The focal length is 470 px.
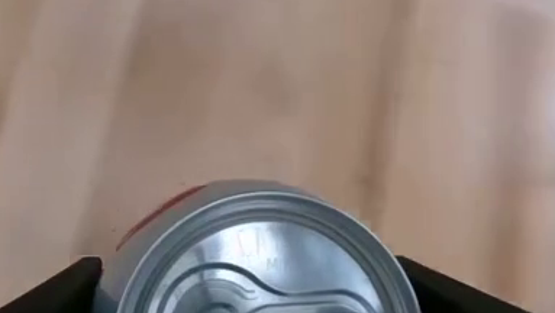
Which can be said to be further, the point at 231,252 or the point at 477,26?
the point at 477,26

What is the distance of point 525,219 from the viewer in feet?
0.901

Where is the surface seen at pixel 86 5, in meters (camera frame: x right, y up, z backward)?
(-0.090, 0.072, -0.216)

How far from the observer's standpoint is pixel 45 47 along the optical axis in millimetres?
206

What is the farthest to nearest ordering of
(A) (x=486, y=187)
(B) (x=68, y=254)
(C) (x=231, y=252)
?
(A) (x=486, y=187) > (B) (x=68, y=254) > (C) (x=231, y=252)

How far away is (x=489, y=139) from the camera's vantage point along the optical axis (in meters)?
0.277

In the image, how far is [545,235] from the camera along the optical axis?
10.90 inches

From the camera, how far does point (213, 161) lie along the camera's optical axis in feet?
0.727

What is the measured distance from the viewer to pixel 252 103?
235 millimetres

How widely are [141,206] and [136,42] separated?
0.078 meters

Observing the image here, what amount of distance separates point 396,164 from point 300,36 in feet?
0.269

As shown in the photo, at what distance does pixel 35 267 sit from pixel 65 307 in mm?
131

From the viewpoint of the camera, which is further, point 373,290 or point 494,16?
point 494,16

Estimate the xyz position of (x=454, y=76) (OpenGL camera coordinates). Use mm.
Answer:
(95, 43, -278)

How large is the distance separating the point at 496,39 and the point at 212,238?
0.263m

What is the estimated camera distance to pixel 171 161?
0.215 meters

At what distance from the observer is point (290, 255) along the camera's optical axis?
0.273ft

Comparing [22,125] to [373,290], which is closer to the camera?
[373,290]

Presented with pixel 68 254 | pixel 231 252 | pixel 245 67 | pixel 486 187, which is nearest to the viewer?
pixel 231 252

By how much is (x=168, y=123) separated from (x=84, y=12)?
0.216 ft

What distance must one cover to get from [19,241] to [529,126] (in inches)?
10.81

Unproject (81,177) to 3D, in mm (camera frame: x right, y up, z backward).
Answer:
(-87, -9, -200)

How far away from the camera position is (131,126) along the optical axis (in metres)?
0.212
